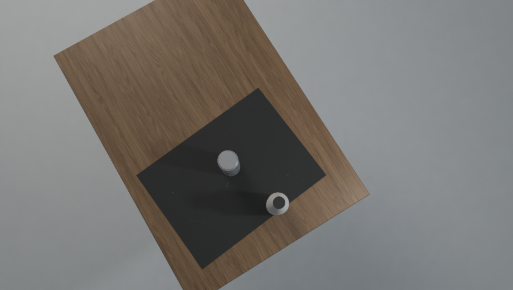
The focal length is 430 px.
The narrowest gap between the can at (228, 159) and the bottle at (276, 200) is 112 mm.
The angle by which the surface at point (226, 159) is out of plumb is 90 degrees.
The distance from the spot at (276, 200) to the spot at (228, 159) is 163 mm.
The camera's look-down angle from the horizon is 80 degrees.
